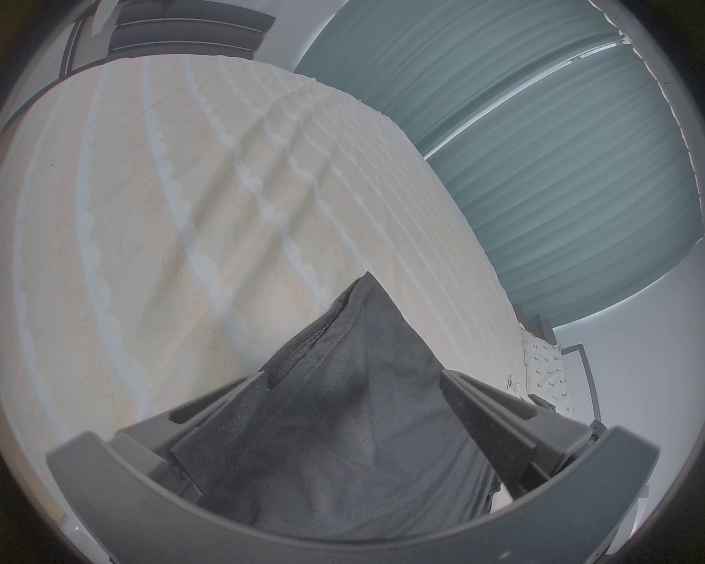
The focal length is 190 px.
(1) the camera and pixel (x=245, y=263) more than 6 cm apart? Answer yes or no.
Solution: yes
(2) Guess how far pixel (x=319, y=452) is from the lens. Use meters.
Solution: 0.108 m
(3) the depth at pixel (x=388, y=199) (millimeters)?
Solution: 343 mm
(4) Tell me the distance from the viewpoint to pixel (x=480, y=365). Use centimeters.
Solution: 35.2 cm
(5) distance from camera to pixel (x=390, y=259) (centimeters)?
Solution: 26.4 cm
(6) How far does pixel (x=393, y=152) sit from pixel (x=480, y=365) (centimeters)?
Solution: 64.8 cm
